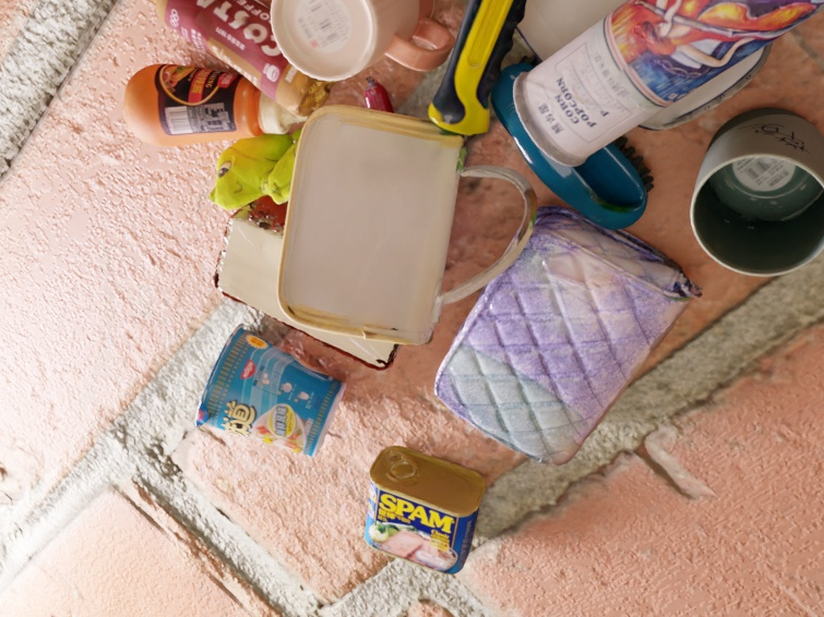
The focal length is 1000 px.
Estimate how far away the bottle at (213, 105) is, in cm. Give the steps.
Edges: (125, 118), (304, 118)
Physical size ≈ 14.2 cm
Size in the image = 304 - 125 = 179 px
Depth = focal length * physical size / size in the image = 1000 * 14.2 / 179 = 79.3 cm
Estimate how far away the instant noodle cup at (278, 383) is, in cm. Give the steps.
Edges: (211, 372), (328, 422)
Physical size ≈ 11.3 cm
Size in the image = sqrt((328 - 211)^2 + (422 - 372)^2) = 127 px
Depth = focal length * physical size / size in the image = 1000 * 11.3 / 127 = 89.0 cm
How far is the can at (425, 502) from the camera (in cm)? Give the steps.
Edges: (369, 490), (476, 525)
Physical size ≈ 10.1 cm
Size in the image = sqrt((476 - 369)^2 + (525 - 490)^2) = 113 px
Depth = focal length * physical size / size in the image = 1000 * 10.1 / 113 = 89.4 cm
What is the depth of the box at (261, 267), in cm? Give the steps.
Edges: (248, 205), (383, 370)
Physical size ≈ 17.4 cm
Size in the image = sqrt((383 - 248)^2 + (370 - 205)^2) = 213 px
Depth = focal length * physical size / size in the image = 1000 * 17.4 / 213 = 81.7 cm
